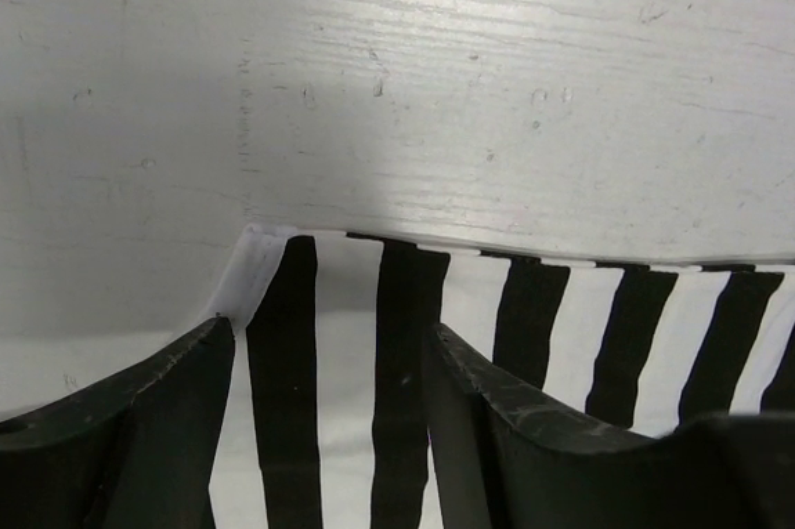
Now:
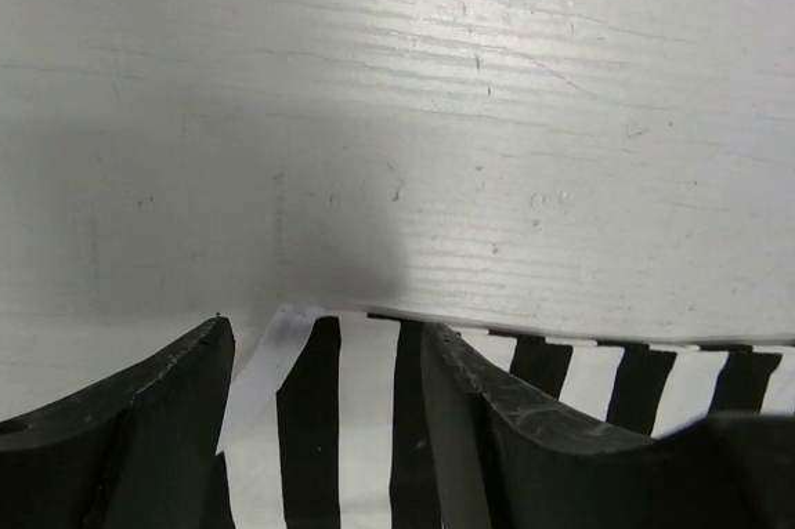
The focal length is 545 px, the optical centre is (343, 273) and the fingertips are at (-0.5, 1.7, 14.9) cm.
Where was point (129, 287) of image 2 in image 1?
[70, 202]
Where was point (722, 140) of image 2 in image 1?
[744, 27]
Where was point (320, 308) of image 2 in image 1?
[293, 227]
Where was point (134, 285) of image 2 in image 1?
[76, 198]
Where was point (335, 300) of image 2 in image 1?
[309, 214]
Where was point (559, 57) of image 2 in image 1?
out of view
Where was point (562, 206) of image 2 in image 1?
[565, 105]
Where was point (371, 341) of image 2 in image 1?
[350, 264]
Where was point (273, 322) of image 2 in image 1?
[239, 244]
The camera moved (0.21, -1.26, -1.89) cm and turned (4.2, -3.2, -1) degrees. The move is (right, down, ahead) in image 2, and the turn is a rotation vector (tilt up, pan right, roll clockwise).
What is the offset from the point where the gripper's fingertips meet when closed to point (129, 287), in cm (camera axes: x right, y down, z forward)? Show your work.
In image 1: (70, 202)
Lens distortion: small
With the camera's turn undone = (70, 202) rotated by (-4.2, 3.2, 1) degrees = (110, 239)
Parallax in y = 239 − 287 = -48 px
Pixels from centre = 239 − 273 = -34 px
Depth = (focal length × move down − pixels from centre × move ahead) / parallax = (545 × (-1.26) − (-34) × (-1.89)) / (-48) = (-686.7 − 64.26) / (-48) = -750.96 / (-48) = 15.6 cm
Right of the camera = (x − centre x) × depth / focal length = (129 − 343) × 15.6 / 545 = -6.1 cm
Down from the camera = (y − centre y) × depth / focal length = (287 − 273) × 15.6 / 545 = 0.4 cm
Offset = (right, down, depth) − fingertips = (-6.1, 0.4, 15.6) − (-0.5, 1.7, 14.9) = (-5.6, -1.3, 0.7) cm
Would closing now pinch that exact spot? no
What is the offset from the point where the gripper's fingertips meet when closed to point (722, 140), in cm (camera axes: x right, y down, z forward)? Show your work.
In image 1: (744, 27)
Lens distortion: small
With the camera's turn undone = (744, 27) rotated by (-4.2, 3.2, 1) degrees = (784, 71)
Parallax in y = 71 − 140 = -69 px
Pixels from centre = 71 − 273 = -202 px
Depth = (focal length × move down − pixels from centre × move ahead) / parallax = (545 × (-1.26) − (-202) × (-1.89)) / (-69) = (-686.7 − 381.78) / (-69) = -1068.48 / (-69) = 15.5 cm
Right of the camera = (x − centre x) × depth / focal length = (722 − 343) × 15.5 / 545 = 10.8 cm
Down from the camera = (y − centre y) × depth / focal length = (140 − 273) × 15.5 / 545 = -3.8 cm
Offset = (right, down, depth) − fingertips = (10.8, -3.8, 15.5) − (-0.5, 1.7, 14.9) = (11.3, -5.5, 0.6) cm
Would closing now pinch that exact spot? no
